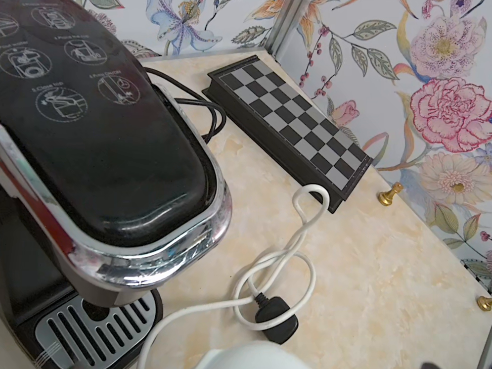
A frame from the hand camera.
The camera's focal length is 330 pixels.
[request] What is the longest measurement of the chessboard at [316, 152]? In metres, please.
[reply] It measures roughly 0.314 metres.
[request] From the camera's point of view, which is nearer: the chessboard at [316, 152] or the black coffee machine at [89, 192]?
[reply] The black coffee machine, it seems.
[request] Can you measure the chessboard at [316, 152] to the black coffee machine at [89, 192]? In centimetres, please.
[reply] ~48.3 centimetres
